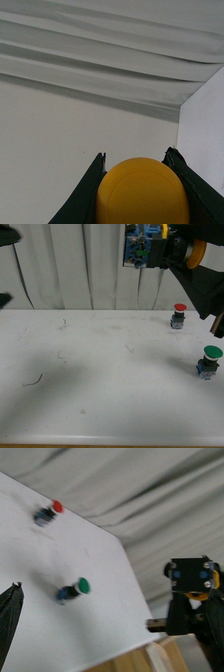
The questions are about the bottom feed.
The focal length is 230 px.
Query: Work out how far the gripper fingertips are from the button seen at (82,585).
Result: 390mm
